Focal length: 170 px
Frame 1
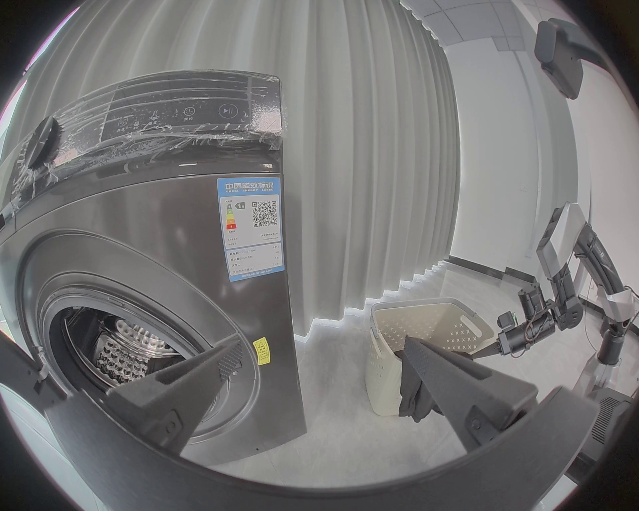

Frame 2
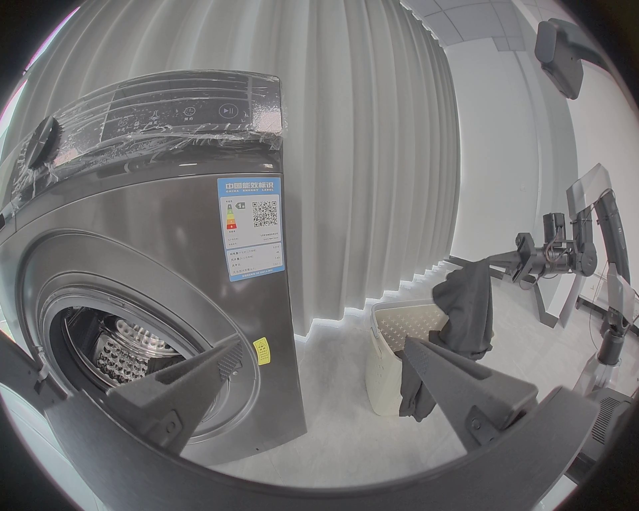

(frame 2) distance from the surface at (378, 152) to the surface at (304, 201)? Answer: 52.5 cm
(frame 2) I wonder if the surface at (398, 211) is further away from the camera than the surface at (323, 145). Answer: yes
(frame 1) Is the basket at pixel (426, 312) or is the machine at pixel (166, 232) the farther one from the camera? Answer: the basket
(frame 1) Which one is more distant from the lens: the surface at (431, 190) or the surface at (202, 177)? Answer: the surface at (431, 190)
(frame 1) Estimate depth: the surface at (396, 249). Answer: 114.2 cm
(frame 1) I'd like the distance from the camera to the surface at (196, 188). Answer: 13.5 cm
